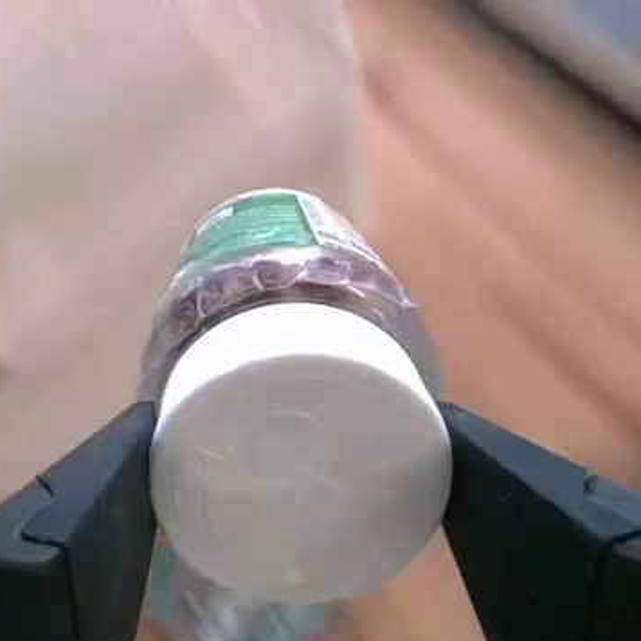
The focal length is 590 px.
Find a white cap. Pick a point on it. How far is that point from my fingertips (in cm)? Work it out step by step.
Where the fingertips would meet: pixel (305, 425), depth ~ 10.9 cm
White cap: pixel (299, 460), depth ~ 9.0 cm
Ahead = object depth - fingertip depth = 9.0 - 10.9 = -1.9 cm
Right of the fingertips ~ -0.3 cm
Down from the fingertips ~ 0.2 cm
Distance = sqrt(ahead**2 + right**2 + down**2) = sqrt((-1.9)**2 + (-0.3)**2 + 0.2**2) = 1.9 cm
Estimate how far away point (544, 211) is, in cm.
40.8
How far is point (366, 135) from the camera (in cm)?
46.3
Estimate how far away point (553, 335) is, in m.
0.388
